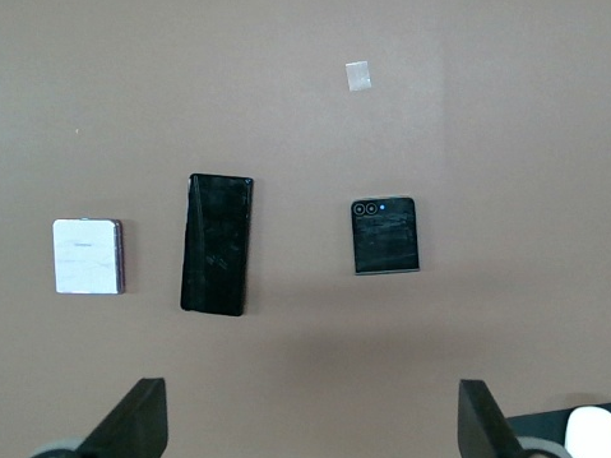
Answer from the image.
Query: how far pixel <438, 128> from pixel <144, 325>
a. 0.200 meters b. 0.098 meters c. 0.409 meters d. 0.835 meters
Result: c
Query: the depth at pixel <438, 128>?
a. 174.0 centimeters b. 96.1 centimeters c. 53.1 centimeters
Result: c
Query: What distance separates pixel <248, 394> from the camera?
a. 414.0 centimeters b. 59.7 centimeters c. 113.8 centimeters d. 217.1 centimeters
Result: b
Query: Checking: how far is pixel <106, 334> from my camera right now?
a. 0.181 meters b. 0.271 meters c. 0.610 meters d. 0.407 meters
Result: c
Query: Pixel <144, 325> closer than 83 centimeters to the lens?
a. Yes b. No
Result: a
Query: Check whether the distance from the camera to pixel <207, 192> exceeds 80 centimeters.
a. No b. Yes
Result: a
